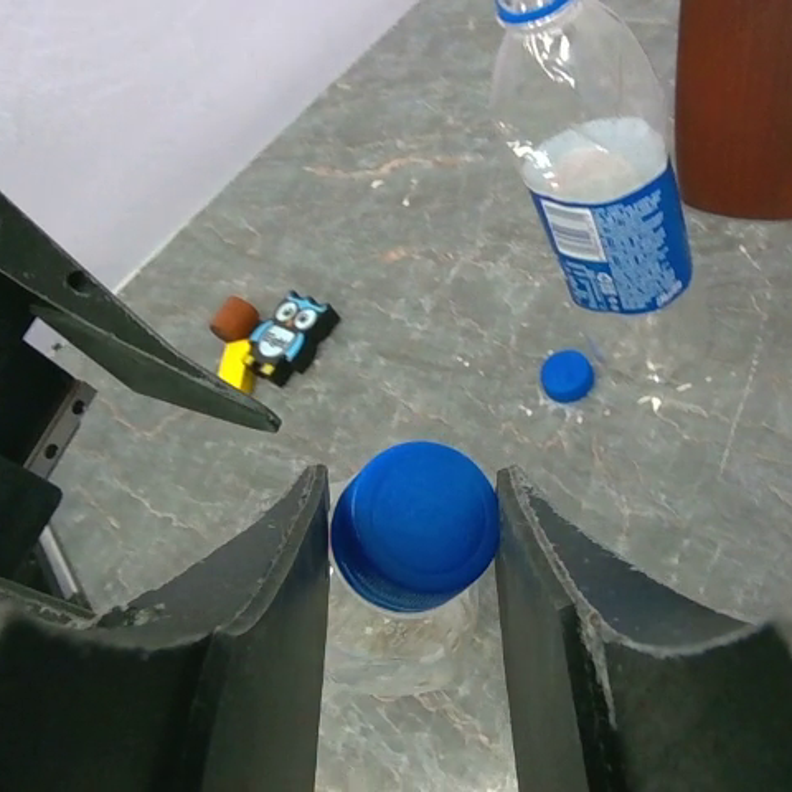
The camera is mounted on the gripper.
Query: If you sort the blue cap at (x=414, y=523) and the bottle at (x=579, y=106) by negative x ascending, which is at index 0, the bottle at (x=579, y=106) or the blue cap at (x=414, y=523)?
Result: The bottle
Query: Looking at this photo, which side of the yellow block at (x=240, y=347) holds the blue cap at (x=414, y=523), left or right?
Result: Right
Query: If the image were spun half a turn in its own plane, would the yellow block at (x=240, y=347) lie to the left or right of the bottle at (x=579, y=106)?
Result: Right
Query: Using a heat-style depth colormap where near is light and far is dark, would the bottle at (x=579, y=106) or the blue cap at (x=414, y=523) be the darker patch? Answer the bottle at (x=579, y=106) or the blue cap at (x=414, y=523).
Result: The bottle
